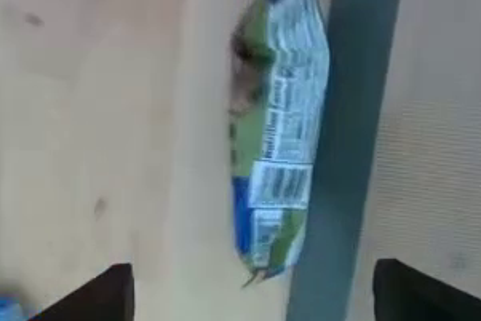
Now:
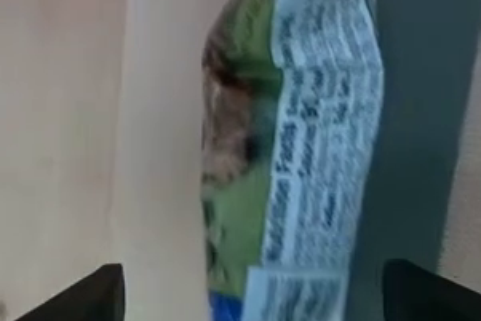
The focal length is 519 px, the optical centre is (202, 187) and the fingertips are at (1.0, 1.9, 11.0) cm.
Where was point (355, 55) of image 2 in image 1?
[313, 42]
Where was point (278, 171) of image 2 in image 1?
[271, 107]
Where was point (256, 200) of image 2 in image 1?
[258, 123]
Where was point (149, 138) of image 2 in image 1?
[197, 90]
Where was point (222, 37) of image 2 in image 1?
[242, 33]
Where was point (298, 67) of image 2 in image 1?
[283, 49]
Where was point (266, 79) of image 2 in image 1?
[266, 55]
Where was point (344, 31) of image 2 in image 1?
[307, 29]
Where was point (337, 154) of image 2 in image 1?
[305, 98]
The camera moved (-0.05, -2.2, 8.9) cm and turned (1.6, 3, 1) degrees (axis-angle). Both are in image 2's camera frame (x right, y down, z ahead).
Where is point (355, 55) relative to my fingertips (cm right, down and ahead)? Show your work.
In image 1: (313, 42)
Lens distortion: small
Without the rotation = (313, 42) rotated by (-1.6, -3, -1) degrees = (282, 57)
Parallax in x = 282 - 355 = -73 px
Pixels from centre = 282 - 202 = 80 px
Depth = (focal length · move right - pixels from centre · move ahead) / parallax = (519 · (-0.05) - 80 · 8.9) / (-73) = (-25.95 - 712) / (-73) = -737.95 / (-73) = 10.1 cm
Right of the camera = (x - centre x) · depth / focal length = (355 - 202) · 10.1 / 519 = 3.0 cm
Down from the camera = (y - centre y) · depth / focal length = (55 - 187) · 10.1 / 519 = -2.6 cm
Offset = (right, down, depth) - fingertips = (3.0, -2.6, 10.1) - (1.0, 1.9, 11.0) = (2.0, -4.5, -0.9) cm
Would the fingertips close on that exact spot? no
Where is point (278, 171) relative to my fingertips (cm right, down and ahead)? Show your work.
In image 1: (271, 107)
Lens distortion: small
Without the rotation = (271, 107) rotated by (-1.6, -3, -1) degrees = (242, 121)
Parallax in y = 121 - 171 = -50 px
Pixels from centre = 121 - 187 = -66 px
Depth = (focal length · move down - pixels from centre · move ahead) / parallax = (519 · (-2.2) - (-66) · 8.9) / (-50) = (-1141.8 - (-587.4)) / (-50) = -554.4 / (-50) = 11.1 cm
Right of the camera = (x - centre x) · depth / focal length = (278 - 202) · 11.1 / 519 = 1.6 cm
Down from the camera = (y - centre y) · depth / focal length = (171 - 187) · 11.1 / 519 = -0.3 cm
Offset = (right, down, depth) - fingertips = (1.6, -0.3, 11.1) - (1.0, 1.9, 11.0) = (0.6, -2.2, 0.1) cm
Would the fingertips close on that exact spot? no
